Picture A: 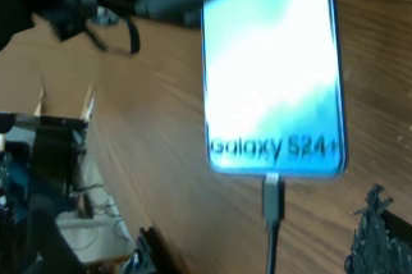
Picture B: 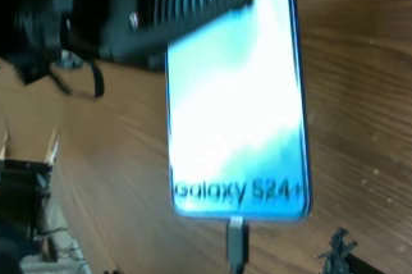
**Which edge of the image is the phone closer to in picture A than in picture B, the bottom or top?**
top

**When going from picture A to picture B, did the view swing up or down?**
up

